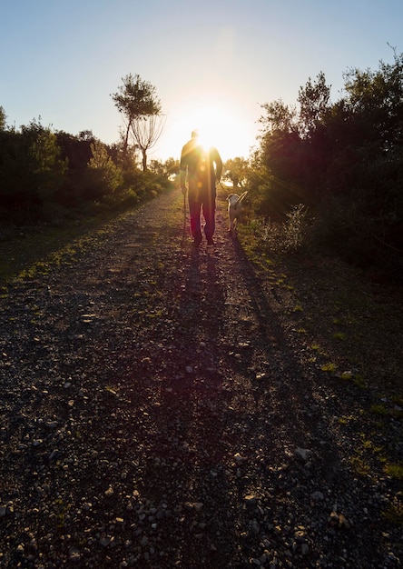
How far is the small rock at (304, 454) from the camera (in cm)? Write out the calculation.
Endpoints: (294, 452), (311, 455)
Real span ~ 14.7 cm
Span in pixels = sqrt((311 - 294)**2 + (455 - 452)**2) = 17 px
Focal length ~ 330 px
Distance from the camera = focal length * real span / span in pixels = 330 * 14.7 / 17 = 285.4 cm
